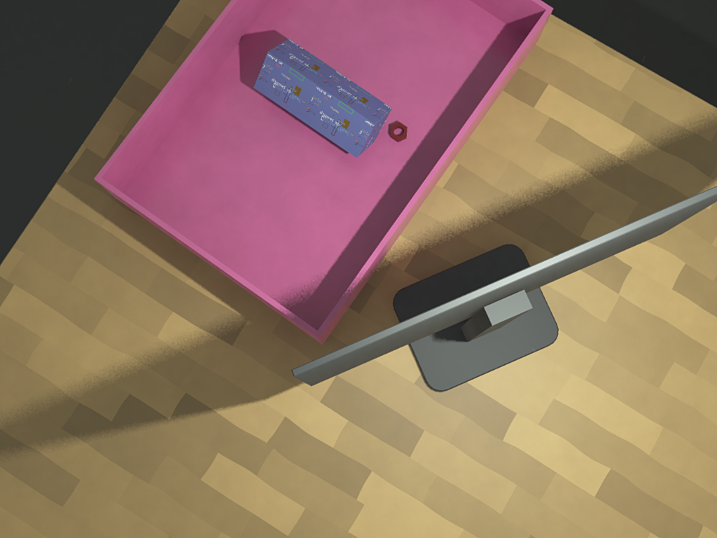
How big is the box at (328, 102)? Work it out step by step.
True size ≈ 20.6 cm
Opposite edges: (264, 59), (377, 135)
Size in pixels = √((377 − 264)² + (135 − 59)²) = 136 px
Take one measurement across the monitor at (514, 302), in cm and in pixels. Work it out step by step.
True size ≈ 16.8 cm
Opposite edges: (491, 250), (536, 351)
Size in pixels = √((536 − 491)² + (351 − 250)²) = 111 px
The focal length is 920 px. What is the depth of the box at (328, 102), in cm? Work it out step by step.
Depth = focal length × true size ÷ size in pixels = 920 × 20.6 ÷ 136 = 139.4 cm
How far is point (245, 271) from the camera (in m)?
1.433
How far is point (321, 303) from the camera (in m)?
1.424
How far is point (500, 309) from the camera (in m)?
1.144
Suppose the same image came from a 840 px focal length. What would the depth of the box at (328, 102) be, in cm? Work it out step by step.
Depth = focal length × true size ÷ size in pixels = 840 × 20.6 ÷ 136 = 127.2 cm
